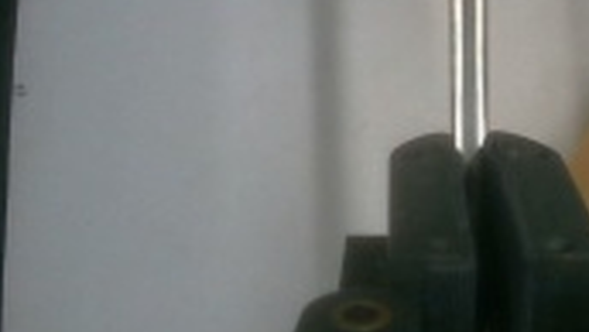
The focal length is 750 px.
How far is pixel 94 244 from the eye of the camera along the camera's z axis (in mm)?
175

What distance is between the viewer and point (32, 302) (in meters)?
0.173

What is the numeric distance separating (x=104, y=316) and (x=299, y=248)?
0.045 m

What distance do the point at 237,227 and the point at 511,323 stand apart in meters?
0.101

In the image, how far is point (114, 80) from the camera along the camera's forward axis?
18.2 cm

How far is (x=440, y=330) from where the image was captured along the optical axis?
76 mm

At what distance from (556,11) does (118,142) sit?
0.109m

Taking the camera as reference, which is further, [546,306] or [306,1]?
[306,1]

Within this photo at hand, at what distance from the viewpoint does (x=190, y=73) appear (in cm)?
18.0

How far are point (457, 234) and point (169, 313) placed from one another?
4.06 inches

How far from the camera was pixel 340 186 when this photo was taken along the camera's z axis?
0.172m

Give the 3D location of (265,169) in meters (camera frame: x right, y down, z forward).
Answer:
(-0.006, 0.001, 0.175)

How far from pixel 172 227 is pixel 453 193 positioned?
97 millimetres

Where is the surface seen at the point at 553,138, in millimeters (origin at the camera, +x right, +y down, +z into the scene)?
(61, -6, 170)

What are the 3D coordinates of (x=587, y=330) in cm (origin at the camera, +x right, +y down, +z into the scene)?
(2.9, 1.6, 7.1)

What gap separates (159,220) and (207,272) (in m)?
0.016

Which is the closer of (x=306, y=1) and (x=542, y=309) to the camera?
(x=542, y=309)

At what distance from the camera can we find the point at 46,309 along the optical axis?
173 millimetres

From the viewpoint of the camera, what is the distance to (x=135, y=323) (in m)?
0.171

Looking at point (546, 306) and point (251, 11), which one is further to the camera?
point (251, 11)

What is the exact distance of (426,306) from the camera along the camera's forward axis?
7.6cm
